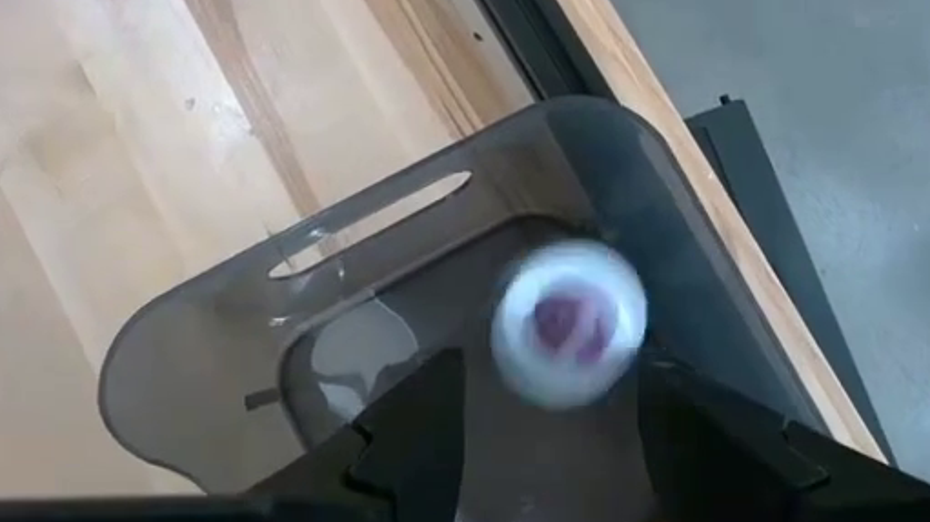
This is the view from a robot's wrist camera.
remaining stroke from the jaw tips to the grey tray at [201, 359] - 45 millimetres
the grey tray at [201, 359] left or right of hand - Left
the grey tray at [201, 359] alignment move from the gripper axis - 93 millimetres to the left; 23 millimetres down
